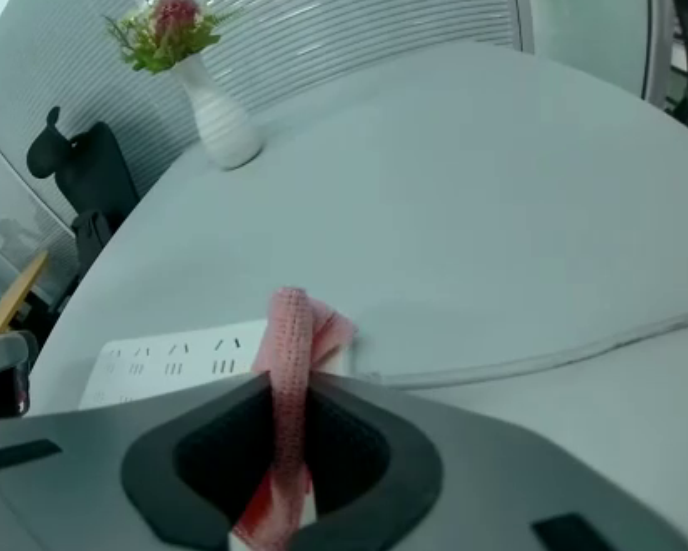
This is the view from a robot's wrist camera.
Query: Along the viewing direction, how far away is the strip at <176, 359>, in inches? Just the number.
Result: 5.7
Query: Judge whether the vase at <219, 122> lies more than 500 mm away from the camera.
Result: No
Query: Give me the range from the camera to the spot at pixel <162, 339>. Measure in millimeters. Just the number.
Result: 158
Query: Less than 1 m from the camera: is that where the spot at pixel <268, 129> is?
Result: Yes
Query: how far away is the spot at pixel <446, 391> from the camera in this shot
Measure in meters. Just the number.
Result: 0.136
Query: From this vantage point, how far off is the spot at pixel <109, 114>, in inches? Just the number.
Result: 22.6
